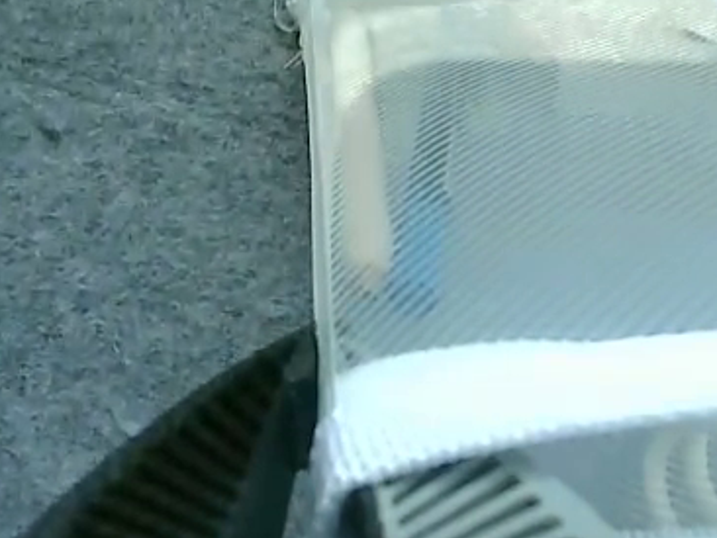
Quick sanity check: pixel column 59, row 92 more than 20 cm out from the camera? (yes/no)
Yes

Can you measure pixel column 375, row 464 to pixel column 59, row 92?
About 21.1 cm

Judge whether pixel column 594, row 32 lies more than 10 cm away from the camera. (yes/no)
Yes

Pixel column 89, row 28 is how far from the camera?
About 27.5 cm

